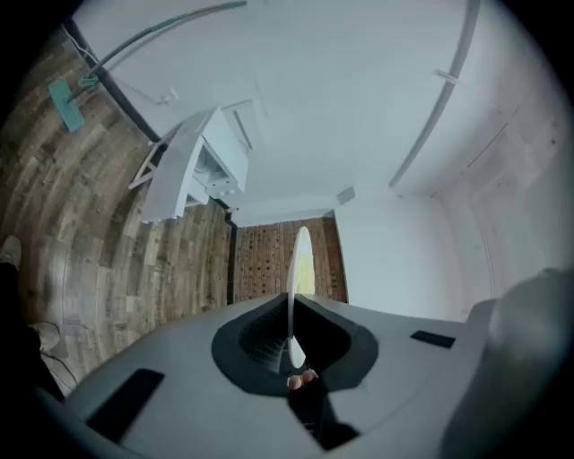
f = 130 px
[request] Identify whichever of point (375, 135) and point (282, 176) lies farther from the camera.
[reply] Point (282, 176)
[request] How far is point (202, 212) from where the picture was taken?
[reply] 1.3 m
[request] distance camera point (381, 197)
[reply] 1.4 m
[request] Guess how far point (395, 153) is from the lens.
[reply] 0.9 m
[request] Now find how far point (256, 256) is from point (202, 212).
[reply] 0.8 m
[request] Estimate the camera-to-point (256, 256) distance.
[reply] 1.6 m
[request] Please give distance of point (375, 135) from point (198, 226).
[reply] 1.7 m
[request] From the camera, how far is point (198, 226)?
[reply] 1.2 m
